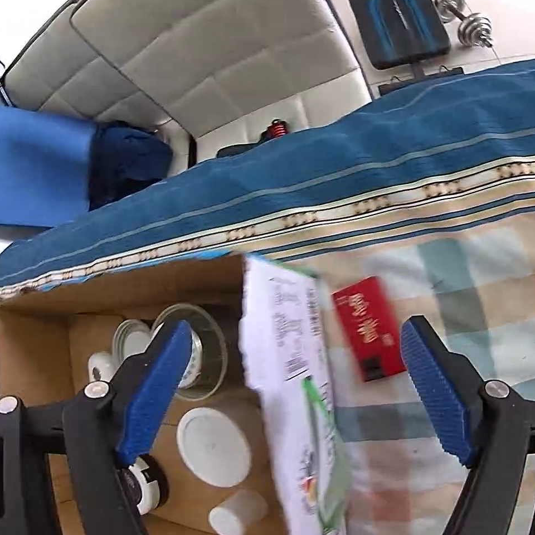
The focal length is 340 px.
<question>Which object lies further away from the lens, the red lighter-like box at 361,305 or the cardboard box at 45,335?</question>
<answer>The cardboard box</answer>
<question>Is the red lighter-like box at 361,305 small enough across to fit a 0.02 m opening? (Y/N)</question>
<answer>N</answer>
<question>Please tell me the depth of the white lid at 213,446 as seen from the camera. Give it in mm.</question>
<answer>203 mm</answer>
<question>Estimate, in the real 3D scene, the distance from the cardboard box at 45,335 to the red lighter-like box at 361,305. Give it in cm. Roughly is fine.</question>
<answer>36 cm</answer>
